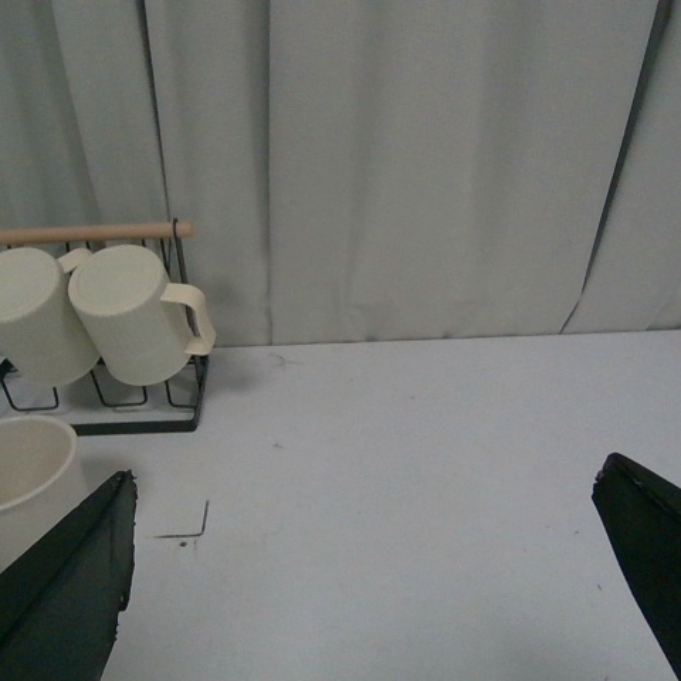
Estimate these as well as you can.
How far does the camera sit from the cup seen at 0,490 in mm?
402
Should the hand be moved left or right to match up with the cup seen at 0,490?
left
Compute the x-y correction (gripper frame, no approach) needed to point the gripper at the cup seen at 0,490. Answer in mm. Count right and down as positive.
[-221, 220]
